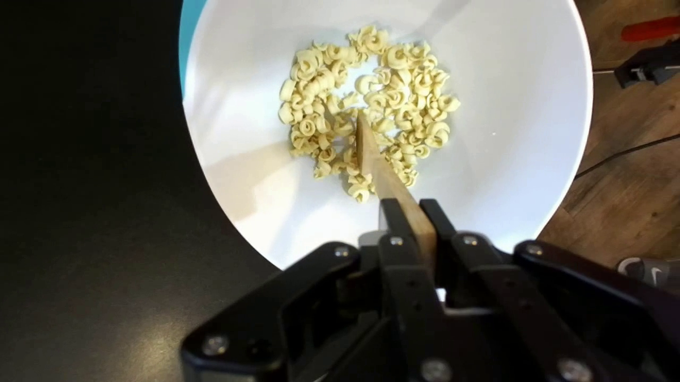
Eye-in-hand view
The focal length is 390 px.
How far away does the point at x=426, y=330 sit from the point where this was shot, in centimetres? Round it. Write numbers in words. Answer: Eight centimetres
Between the point at x=562, y=93 and the point at x=15, y=205, what's closest to the camera? Answer: The point at x=562, y=93
Tell which is farther away: the point at x=384, y=218 or the point at x=537, y=202. Answer: The point at x=537, y=202
What's the z-distance of the point at x=659, y=170 from the camera, in centimetres? Round it. Write numbers in words. Answer: One hundred thirty-five centimetres
